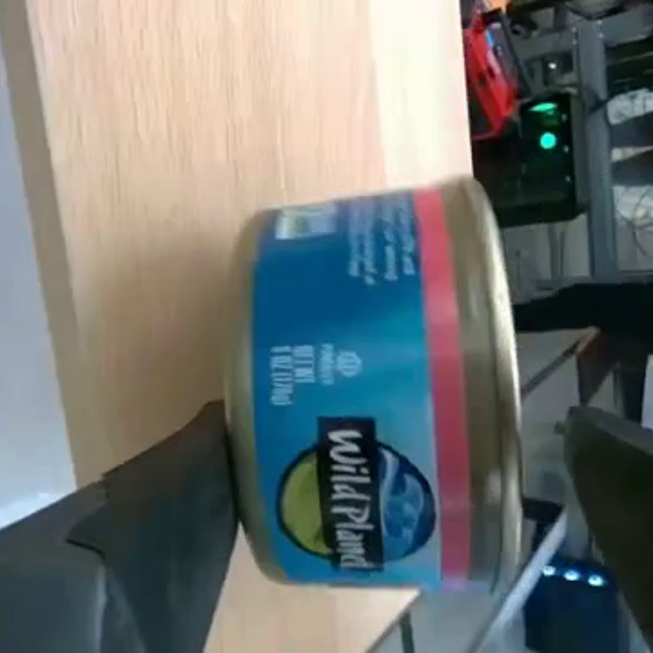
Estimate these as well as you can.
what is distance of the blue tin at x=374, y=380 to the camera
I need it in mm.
It's about 90 millimeters away.
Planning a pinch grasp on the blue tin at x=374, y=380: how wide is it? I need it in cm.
Close to 4.6 centimeters.
